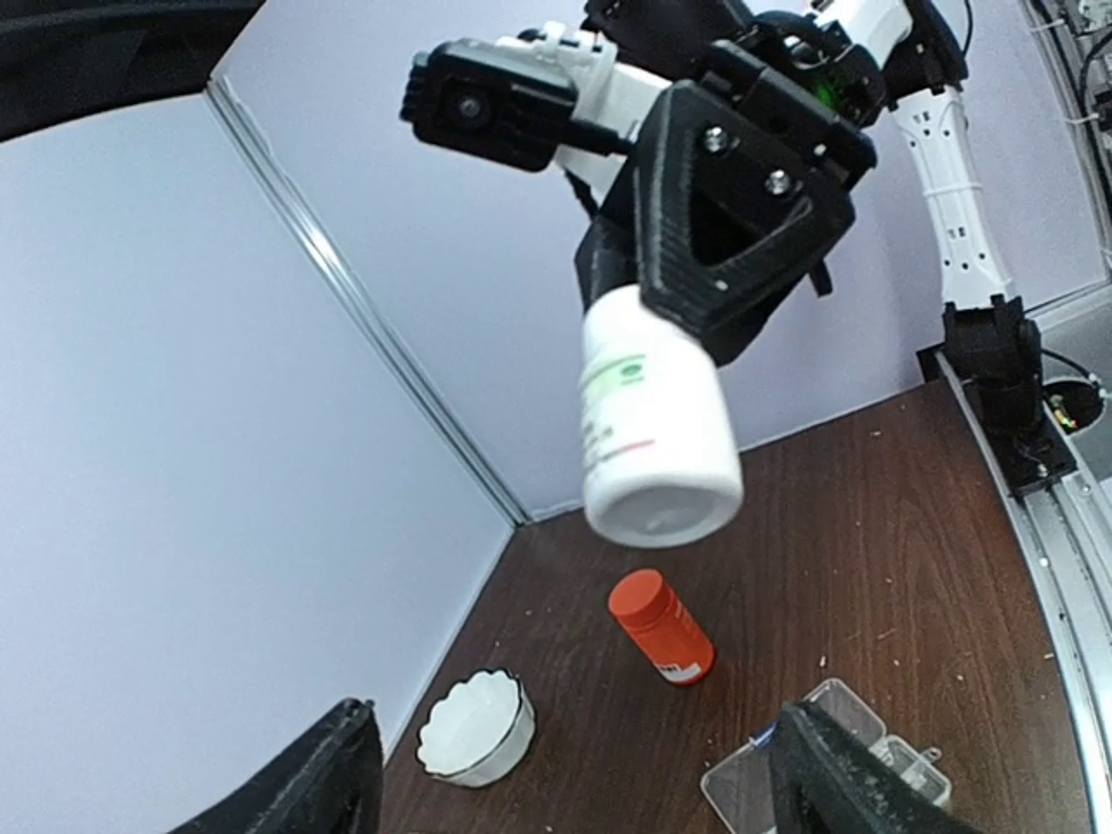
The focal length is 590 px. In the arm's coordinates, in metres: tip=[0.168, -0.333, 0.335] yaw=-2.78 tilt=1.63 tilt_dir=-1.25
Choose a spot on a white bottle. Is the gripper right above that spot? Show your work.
White bottle: pixel (662, 468)
Where the gripper would land: below the image
Error right in the image ≈ 0.035 m
Error up in the image ≈ 0.019 m
Image right, in the arm's axes = (cos(yaw), sin(yaw)) = (cos(-2.78), sin(-2.78)) = (-0.935, -0.354)
Image up, in the arm's axes = (-sin(yaw), cos(yaw)) = (0.354, -0.935)
Move = error right × image right + error up × image up = 0.035 × (-0.935, -0.354) + 0.019 × (0.354, -0.935) = (-0.026, -0.030) m
Target = tip + move = (0.168, -0.333) + (-0.026, -0.030) = (0.142, -0.363) m
Length of the move = √((-0.026)² + (-0.030)²) = 0.040 m
Lined up (within 0.02 m)? 0.040 ≥ 0.02, so no
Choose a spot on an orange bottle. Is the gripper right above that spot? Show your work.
Orange bottle: pixel (647, 607)
Where the gripper would land: below the image
Error right in the image ≈ -0.066 m
Error up in the image ≈ 0.311 m
Image right, in the arm's axes = (cos(yaw), sin(yaw)) = (cos(-2.78), sin(-2.78)) = (-0.935, -0.354)
Image up, in the arm's axes = (-sin(yaw), cos(yaw)) = (0.354, -0.935)
Move = error right × image right + error up × image up = -0.066 × (-0.935, -0.354) + 0.311 × (0.354, -0.935) = (0.172, -0.267) m
Target = tip + move = (0.168, -0.333) + (0.172, -0.267) = (0.340, -0.600) m
Length of the move = √(0.172² + (-0.267)²) = 0.318 m
Lined up (within 0.02 m)? 0.318 ≥ 0.02, so no
